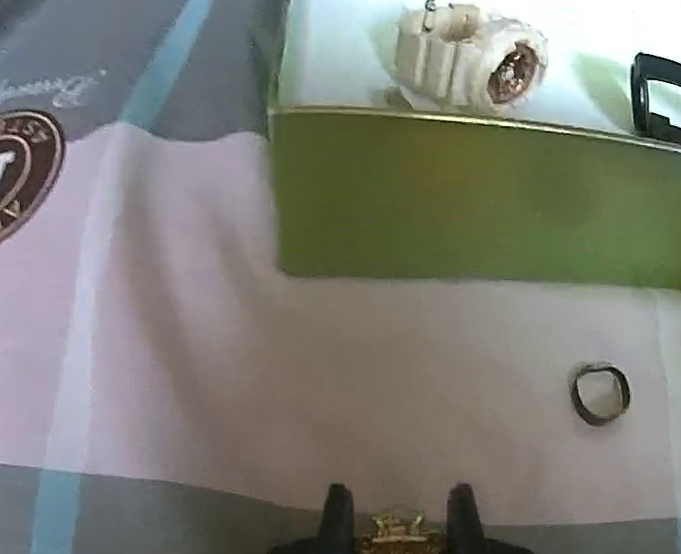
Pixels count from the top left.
From the lens, the bed located at (179, 345) is about 16.9 cm away.
Looking through the camera, the cream watch located at (469, 51) is about 19.4 cm away.
From the cream watch located at (469, 51) to the bed located at (179, 345) it is 14.4 cm.
The image puts the open green box located at (580, 225) at a depth of 15.4 cm.
The Euclidean distance from the surface at (342, 6) to the open green box located at (580, 225) measures 17.9 cm.
The surface at (198, 302) and the surface at (37, 176) differ in depth, and the closer of them is the surface at (198, 302).
Between the surface at (59, 311) and the surface at (262, 552), the lens is nearest to the surface at (262, 552).
